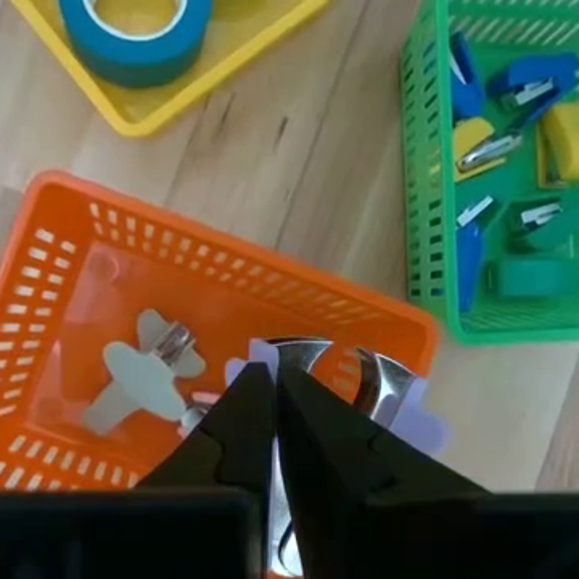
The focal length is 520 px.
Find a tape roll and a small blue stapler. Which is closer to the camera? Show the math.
Tape roll: at (140, 61), depth: about 20.5 cm
Small blue stapler: at (537, 81), depth: about 23.8 cm
Compare the depths: 20.5 < 23.8
Answer: tape roll
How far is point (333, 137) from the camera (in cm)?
24.4
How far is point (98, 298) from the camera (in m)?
0.23
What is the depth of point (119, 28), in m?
0.22
